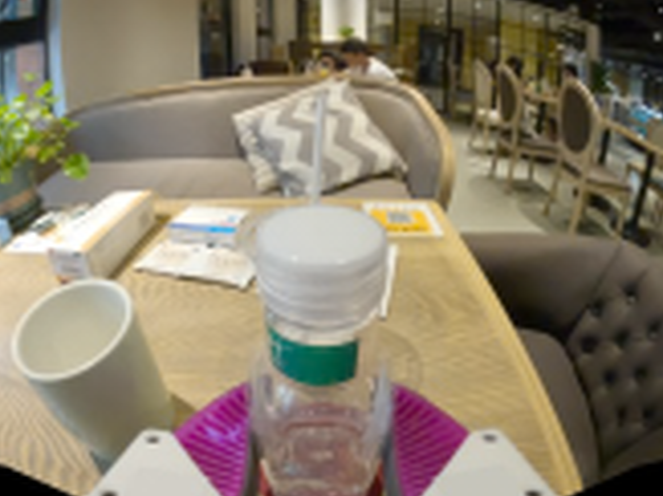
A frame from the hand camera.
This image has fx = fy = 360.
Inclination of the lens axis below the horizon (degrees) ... 32 degrees
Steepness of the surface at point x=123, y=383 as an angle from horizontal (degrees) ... 88 degrees
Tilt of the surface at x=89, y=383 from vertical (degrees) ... 0 degrees
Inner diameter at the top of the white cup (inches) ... 3 inches
